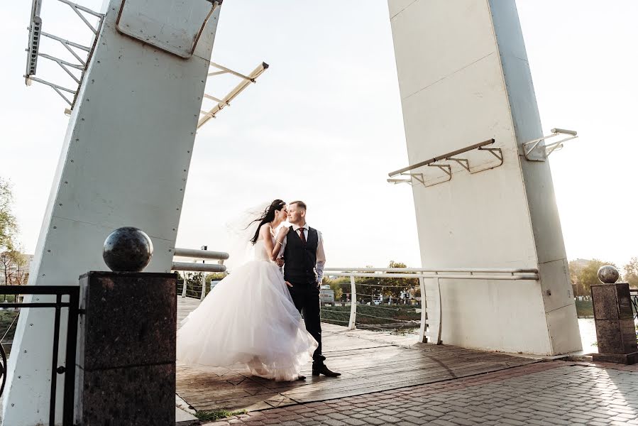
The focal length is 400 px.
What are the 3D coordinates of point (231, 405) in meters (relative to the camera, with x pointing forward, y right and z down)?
(3.16, -0.69, 1.52)

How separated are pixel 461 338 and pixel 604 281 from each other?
2098 millimetres

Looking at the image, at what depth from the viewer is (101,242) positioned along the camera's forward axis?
2.99 metres

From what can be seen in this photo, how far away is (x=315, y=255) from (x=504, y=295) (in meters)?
3.07

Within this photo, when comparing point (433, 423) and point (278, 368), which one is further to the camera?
point (278, 368)

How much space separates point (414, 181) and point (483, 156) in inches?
55.0

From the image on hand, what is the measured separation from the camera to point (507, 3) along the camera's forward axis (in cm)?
638

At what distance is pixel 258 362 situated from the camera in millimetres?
3996

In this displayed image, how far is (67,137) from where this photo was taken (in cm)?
338

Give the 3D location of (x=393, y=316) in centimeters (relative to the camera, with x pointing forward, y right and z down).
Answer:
(4409, 818, 1133)

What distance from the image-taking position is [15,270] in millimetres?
32719

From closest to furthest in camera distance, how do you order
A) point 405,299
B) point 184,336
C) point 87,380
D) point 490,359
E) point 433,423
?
point 87,380 → point 433,423 → point 184,336 → point 490,359 → point 405,299

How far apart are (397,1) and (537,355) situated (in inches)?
256

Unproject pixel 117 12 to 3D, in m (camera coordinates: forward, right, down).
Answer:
(3.15, -1.58, -1.57)

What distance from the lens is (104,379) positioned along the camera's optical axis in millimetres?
1793

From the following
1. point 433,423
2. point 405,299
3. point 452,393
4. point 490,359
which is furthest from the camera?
point 405,299

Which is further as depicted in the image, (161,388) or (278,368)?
(278,368)

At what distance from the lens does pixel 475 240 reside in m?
6.21

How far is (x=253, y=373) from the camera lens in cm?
436

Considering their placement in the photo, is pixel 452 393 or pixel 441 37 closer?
pixel 452 393

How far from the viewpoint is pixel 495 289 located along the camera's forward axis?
5.88 m

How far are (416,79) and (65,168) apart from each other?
603 cm

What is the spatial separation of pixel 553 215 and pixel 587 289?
1.13 m
